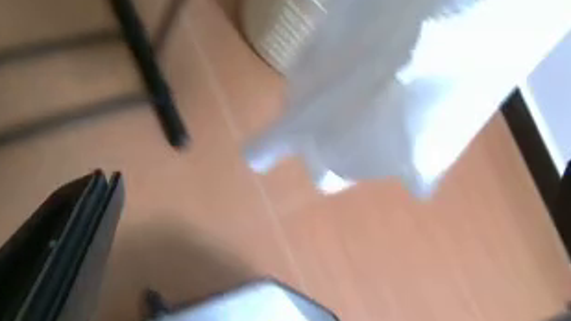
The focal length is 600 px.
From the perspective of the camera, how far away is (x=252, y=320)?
3.482ft

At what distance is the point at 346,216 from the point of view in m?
1.541

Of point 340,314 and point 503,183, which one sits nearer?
point 340,314

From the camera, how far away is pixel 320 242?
1484mm

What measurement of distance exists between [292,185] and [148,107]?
392 millimetres

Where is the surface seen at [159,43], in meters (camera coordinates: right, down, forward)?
(-0.265, -0.249, 1.321)

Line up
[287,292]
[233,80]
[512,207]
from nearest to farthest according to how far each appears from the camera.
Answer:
[287,292] → [233,80] → [512,207]

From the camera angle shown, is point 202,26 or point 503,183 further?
point 503,183

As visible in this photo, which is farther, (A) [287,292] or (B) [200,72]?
(B) [200,72]

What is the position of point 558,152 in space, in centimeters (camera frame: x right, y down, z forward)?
(80.6, -2.3, 175.8)

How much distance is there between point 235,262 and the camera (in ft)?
4.529

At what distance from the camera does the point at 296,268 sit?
1435mm

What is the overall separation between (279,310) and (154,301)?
0.226 metres

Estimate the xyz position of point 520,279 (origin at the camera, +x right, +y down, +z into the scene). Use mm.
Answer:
(681, 344, 1703)

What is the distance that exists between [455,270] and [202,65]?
862 mm

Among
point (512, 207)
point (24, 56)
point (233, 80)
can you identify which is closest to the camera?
point (24, 56)

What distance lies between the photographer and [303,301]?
111.2cm

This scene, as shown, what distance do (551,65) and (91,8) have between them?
122.3cm

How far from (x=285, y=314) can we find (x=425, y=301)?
597 mm

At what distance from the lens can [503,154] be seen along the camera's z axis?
1.844 metres

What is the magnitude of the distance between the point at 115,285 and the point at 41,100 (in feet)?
1.386

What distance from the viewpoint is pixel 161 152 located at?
4.547ft

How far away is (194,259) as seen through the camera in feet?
4.417
